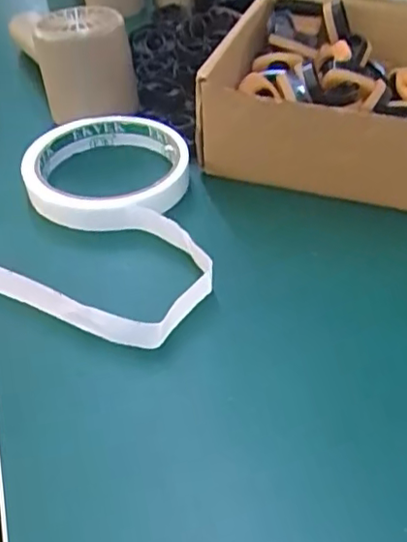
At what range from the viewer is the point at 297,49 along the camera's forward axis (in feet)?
1.287

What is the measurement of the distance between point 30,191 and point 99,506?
0.172m

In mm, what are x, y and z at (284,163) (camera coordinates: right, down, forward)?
(45, -59, 340)

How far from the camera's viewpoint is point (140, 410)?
0.278 meters

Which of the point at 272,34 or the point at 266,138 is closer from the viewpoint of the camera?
the point at 266,138

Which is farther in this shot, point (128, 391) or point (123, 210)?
point (123, 210)

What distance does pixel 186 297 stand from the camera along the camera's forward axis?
274mm

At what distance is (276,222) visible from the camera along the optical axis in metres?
0.342

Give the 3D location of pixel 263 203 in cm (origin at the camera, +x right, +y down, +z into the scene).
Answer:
(3.4, -3.8, 35.0)

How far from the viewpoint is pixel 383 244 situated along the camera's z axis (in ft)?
1.052

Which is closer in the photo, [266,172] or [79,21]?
[266,172]

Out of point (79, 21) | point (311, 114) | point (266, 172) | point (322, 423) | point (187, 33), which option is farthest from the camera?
point (187, 33)

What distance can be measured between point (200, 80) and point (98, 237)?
9.8cm

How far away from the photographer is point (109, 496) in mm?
282

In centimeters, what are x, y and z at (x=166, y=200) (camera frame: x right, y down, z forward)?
(-2.0, -3.7, 33.3)

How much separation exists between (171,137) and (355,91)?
4.47 inches

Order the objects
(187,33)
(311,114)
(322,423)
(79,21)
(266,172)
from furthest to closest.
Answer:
(187,33), (79,21), (266,172), (311,114), (322,423)

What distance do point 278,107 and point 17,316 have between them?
0.541ft

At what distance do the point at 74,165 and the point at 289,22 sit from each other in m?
0.160

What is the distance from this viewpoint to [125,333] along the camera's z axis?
10.34 inches

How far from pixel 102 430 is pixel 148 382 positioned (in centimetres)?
3.6

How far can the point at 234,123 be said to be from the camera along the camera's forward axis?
0.327 metres

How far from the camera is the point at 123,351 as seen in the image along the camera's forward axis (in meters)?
0.277
